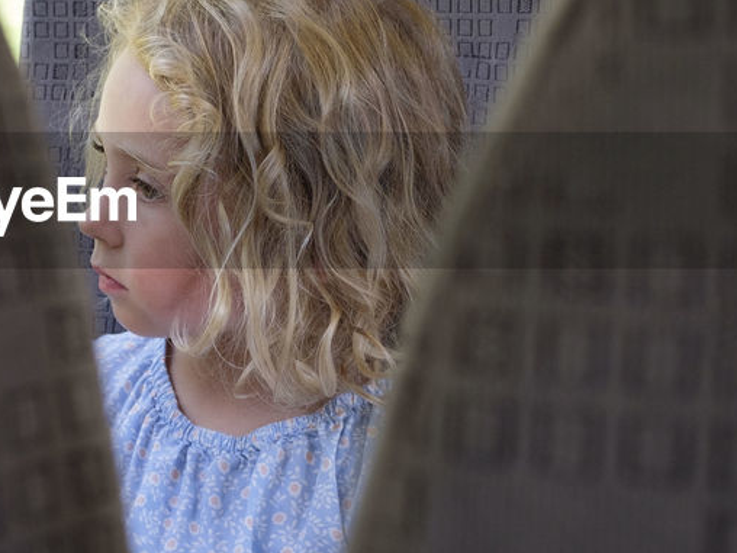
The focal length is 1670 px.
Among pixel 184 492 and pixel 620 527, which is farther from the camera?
pixel 184 492

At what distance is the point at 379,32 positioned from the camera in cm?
110

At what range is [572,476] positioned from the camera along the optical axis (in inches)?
12.8

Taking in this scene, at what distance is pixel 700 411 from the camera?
318 millimetres

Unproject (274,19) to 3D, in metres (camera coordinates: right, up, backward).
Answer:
(-0.06, 0.17, -1.09)

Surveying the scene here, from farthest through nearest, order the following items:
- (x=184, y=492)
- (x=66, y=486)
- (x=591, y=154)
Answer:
(x=184, y=492) > (x=66, y=486) > (x=591, y=154)

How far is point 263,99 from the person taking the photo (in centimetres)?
113

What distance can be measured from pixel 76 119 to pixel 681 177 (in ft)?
2.93

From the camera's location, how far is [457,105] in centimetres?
112

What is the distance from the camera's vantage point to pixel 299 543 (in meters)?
1.06

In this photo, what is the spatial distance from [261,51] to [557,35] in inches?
32.1

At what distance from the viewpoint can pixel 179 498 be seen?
1098mm

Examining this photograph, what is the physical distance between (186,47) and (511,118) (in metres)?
0.81

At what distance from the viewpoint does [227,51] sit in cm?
112

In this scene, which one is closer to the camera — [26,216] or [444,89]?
[26,216]

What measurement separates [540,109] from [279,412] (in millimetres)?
835

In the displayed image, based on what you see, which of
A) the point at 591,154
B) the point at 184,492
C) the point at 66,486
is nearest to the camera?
the point at 591,154

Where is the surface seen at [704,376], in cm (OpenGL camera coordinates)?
(6, -2, -32)

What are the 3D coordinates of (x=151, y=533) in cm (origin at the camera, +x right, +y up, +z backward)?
(-14, -17, -109)

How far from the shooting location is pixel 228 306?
1129mm

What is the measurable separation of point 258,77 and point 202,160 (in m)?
0.07

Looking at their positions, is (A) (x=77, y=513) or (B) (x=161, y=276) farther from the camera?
(B) (x=161, y=276)

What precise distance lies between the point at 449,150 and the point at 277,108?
12 cm
